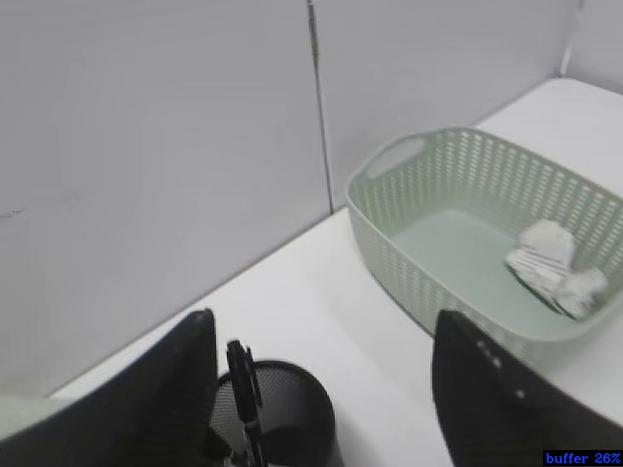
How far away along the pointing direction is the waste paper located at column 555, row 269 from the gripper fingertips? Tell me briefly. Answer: 252 mm ahead.
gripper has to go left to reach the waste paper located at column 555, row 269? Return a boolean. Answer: false
